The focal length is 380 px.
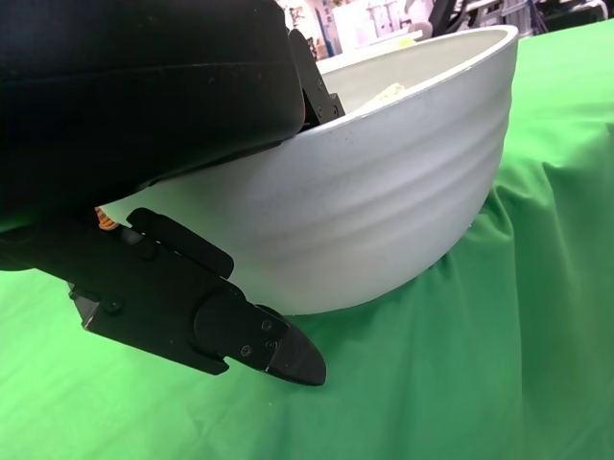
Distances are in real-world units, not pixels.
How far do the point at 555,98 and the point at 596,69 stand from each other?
0.088m

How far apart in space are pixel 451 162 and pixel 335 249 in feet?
0.159

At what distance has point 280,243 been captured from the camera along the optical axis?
129mm

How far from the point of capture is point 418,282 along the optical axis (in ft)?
0.598

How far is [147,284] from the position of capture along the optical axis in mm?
96

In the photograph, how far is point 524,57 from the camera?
54.3cm

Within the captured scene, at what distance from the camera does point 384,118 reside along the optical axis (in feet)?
0.345

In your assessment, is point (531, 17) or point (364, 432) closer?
point (364, 432)

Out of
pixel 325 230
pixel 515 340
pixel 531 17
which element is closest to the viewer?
pixel 325 230

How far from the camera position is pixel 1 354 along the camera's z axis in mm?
253

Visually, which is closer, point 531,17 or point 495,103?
point 495,103

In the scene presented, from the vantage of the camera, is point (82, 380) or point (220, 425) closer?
point (220, 425)

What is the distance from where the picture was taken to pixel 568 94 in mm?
346

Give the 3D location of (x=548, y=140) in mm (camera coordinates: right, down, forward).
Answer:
(173, -67, 273)

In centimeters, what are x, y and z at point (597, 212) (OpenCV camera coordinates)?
(19.2, -1.3, 25.0)

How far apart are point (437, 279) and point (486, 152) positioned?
0.072 m

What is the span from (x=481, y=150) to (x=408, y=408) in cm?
10.6

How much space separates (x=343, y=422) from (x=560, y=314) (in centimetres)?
17.4

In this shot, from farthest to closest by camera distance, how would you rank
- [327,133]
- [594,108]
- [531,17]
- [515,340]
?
[531,17] > [594,108] > [515,340] > [327,133]

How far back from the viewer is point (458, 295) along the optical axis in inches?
7.10

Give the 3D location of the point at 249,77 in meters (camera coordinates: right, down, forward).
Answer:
(-0.015, -0.036, 0.087)

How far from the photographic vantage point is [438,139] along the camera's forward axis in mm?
114

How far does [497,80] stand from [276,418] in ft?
0.458
